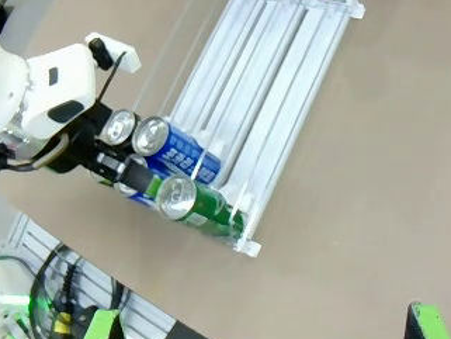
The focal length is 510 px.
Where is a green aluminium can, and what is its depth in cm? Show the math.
Pixel: (187, 201)
Opposite edges: (194, 225), (209, 187)
Apparent span = √((209 − 194)² + (225 − 187)²) = 41 px
Actual span ≈ 4.7 cm
Depth = focal length × actual span / apparent span = 510 × 4.7 / 41 = 58.5 cm
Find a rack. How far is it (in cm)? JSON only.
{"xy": [243, 75], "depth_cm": 74.4}
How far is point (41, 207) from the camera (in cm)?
84.3
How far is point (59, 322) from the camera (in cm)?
88.8
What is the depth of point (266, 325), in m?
0.614
